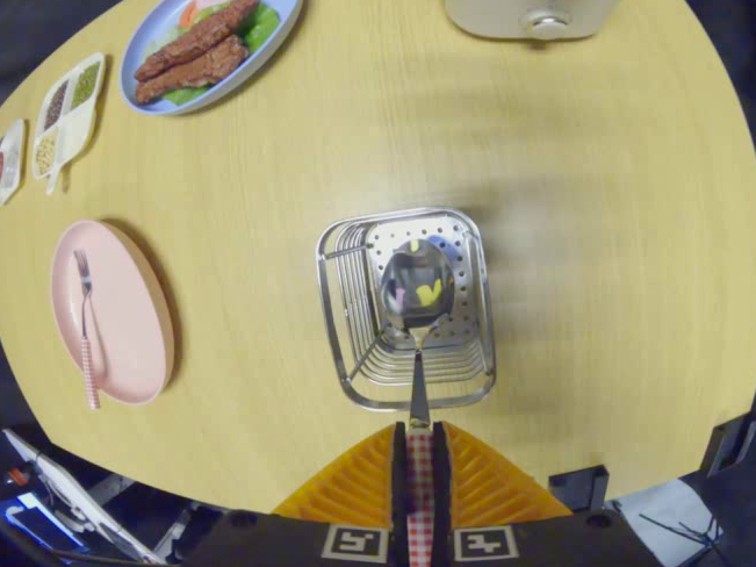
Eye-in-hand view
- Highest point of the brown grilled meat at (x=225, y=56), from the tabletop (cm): 4.0
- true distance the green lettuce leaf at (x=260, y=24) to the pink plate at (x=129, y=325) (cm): 34.7
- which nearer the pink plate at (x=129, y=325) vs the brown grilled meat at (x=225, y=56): brown grilled meat
